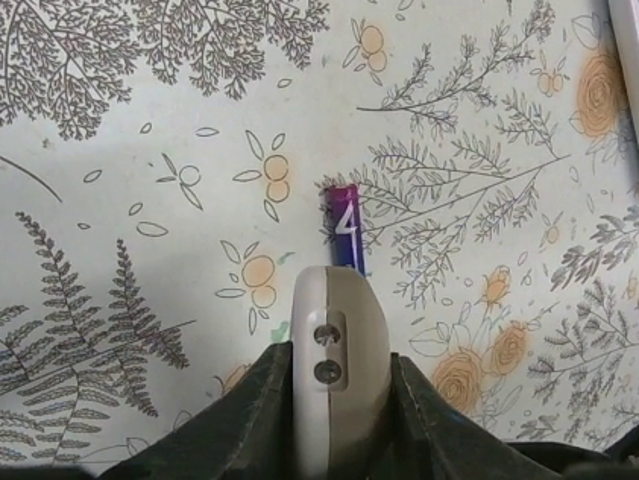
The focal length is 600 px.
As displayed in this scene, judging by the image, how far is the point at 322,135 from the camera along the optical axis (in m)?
0.22

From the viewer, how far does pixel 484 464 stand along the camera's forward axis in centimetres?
7.6

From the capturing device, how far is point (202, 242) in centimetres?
20.0

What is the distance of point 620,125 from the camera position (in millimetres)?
325

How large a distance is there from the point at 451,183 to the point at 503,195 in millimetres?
36

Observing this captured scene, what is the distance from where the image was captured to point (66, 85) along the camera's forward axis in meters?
0.17

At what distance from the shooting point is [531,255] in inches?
11.81

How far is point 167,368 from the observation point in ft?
0.65

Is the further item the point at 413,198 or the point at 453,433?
the point at 413,198

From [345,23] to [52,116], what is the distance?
10.4 cm

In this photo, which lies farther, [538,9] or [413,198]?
[538,9]

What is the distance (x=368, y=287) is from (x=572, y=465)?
115 mm

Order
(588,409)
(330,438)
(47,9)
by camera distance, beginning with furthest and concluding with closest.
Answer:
(588,409), (47,9), (330,438)

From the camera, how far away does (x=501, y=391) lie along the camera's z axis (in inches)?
12.01

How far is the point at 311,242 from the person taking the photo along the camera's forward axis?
22.4cm

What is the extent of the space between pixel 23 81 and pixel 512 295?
23.1 cm

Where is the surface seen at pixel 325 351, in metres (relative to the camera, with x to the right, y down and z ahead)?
(0.001, 0.022, 0.117)

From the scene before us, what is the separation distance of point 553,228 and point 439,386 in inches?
4.09

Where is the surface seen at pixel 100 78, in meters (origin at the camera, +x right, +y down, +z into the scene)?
(-0.061, -0.045, 0.175)

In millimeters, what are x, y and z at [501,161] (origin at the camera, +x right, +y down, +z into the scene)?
(84, -36, 275)

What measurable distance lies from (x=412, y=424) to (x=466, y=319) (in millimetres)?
195

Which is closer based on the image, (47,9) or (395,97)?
(47,9)

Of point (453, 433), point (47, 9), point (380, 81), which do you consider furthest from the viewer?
point (380, 81)
